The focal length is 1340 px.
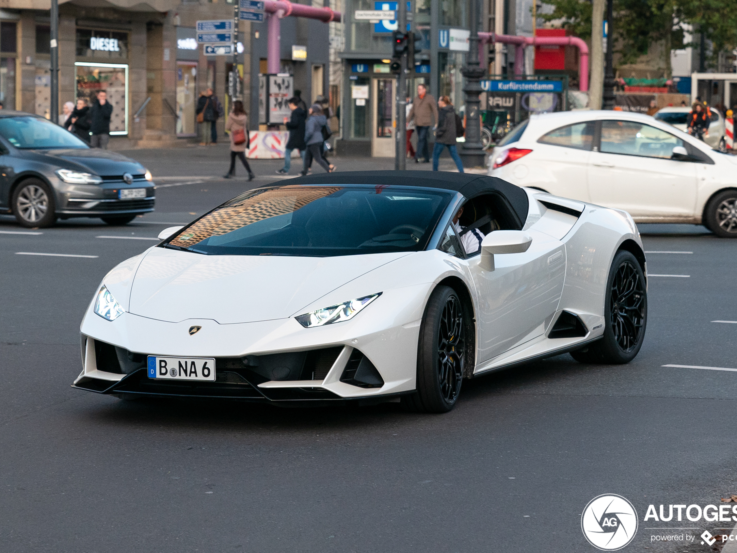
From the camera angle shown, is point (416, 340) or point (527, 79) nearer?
point (416, 340)

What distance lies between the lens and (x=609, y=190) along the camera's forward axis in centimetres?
1694

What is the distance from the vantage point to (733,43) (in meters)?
55.3

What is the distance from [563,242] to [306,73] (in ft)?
157

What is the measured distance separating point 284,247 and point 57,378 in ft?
5.72

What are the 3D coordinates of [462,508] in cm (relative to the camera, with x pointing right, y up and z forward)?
(35, -86, 501)

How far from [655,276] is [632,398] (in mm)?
5816

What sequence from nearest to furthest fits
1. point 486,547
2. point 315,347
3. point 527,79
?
point 486,547 → point 315,347 → point 527,79

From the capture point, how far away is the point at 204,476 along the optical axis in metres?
5.46

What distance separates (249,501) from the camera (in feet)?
16.7

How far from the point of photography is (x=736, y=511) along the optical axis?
194 inches

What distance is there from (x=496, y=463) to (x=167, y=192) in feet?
65.3

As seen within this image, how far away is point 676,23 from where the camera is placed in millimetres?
56745

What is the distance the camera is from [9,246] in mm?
15381

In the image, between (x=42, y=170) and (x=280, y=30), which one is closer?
(x=42, y=170)

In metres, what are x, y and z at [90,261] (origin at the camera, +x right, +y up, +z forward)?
(-2.85, 0.15, 13.80)

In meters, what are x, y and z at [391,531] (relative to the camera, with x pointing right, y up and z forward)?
(0.08, -0.89, 4.71)

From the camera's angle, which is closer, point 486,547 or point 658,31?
point 486,547

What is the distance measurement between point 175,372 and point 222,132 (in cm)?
4375

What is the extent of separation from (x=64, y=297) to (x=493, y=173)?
25.2ft

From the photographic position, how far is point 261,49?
165ft

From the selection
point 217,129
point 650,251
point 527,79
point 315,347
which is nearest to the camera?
point 315,347

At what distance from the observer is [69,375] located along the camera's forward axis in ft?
25.8
